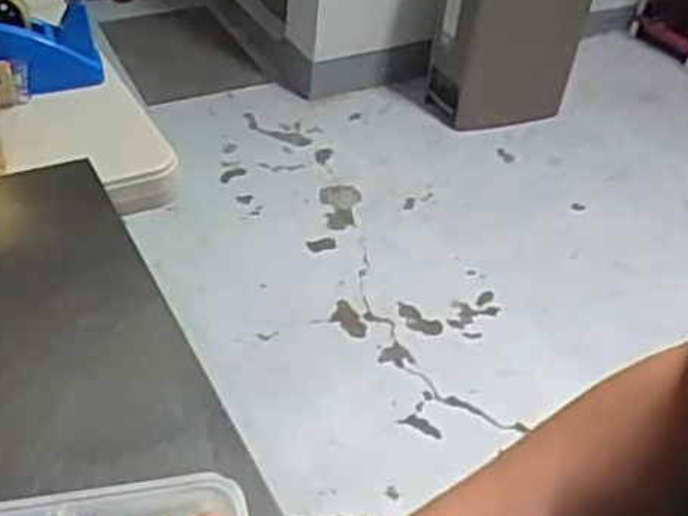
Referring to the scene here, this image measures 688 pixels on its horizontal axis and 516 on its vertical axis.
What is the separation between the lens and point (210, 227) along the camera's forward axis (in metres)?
1.94

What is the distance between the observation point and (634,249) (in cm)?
204.8

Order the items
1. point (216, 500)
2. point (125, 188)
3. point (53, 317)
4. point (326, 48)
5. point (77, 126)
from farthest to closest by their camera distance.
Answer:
point (326, 48) → point (77, 126) → point (125, 188) → point (53, 317) → point (216, 500)

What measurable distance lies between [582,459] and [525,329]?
55.76 inches

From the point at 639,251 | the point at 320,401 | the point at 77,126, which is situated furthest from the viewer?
the point at 639,251

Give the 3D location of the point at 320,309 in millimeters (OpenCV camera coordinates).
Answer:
(-55, 106, 1788)

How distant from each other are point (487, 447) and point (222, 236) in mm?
721

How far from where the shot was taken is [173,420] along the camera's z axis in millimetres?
555

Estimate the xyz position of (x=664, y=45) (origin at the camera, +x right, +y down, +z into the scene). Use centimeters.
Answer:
(91.9, -62.9, 267.4)

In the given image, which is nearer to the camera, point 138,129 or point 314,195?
point 138,129

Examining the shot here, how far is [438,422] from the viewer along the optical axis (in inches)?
62.57

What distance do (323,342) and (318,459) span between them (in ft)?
0.93

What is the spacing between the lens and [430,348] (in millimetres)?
1734

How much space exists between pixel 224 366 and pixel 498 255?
683 millimetres

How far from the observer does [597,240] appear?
2051 millimetres

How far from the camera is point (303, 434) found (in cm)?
152.5

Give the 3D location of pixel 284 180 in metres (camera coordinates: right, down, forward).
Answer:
(-0.151, -0.191, 2.104)

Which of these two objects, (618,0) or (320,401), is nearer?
(320,401)

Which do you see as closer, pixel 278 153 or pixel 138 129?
pixel 138 129

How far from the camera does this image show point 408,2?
91.54 inches

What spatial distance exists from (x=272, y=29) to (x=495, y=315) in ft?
4.30

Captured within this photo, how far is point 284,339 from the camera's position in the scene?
1.71 m

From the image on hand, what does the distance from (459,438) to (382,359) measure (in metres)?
0.22
